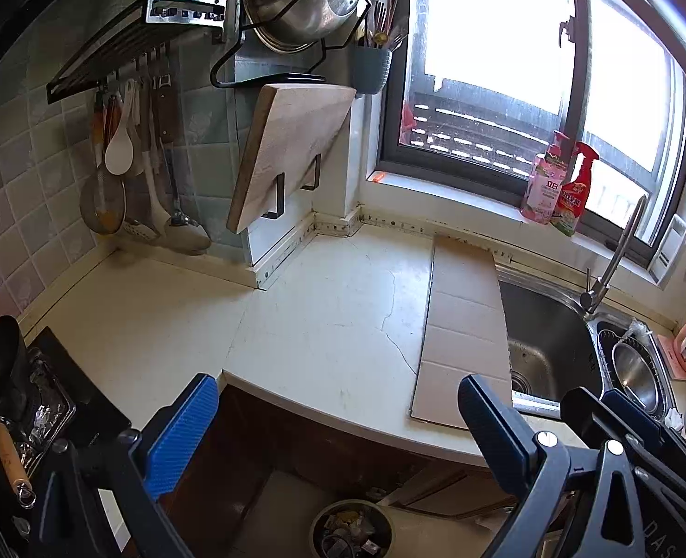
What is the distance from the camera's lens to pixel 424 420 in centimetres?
34.3

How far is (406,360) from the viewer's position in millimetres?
429

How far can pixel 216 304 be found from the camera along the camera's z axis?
50.1 cm

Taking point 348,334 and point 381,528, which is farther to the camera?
point 381,528

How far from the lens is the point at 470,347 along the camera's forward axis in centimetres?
44.5

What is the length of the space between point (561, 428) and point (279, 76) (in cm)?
67.8

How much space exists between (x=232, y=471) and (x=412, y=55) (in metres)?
1.202

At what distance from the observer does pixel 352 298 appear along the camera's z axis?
53.6cm

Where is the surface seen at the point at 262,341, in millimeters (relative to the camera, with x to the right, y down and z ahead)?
(-131, 100, 442)

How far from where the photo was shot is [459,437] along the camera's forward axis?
0.324 meters

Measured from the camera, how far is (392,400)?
372mm

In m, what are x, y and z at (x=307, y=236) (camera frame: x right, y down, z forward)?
(-0.087, -0.106, 0.700)

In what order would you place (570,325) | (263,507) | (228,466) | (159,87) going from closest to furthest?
(159,87) → (228,466) → (570,325) → (263,507)

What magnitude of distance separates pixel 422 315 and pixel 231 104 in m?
0.478

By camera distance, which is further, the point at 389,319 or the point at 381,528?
the point at 381,528

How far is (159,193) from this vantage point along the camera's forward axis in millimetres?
437

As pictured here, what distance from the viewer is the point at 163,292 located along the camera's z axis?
51.5 cm

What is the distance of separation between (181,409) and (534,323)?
83.0cm

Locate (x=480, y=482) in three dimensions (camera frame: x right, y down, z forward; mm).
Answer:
(269, 382, 398)

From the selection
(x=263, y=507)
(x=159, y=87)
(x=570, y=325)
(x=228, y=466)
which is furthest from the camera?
(x=263, y=507)

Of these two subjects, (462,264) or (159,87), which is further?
(462,264)

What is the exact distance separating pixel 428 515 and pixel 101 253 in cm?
136.2

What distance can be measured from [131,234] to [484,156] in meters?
1.014
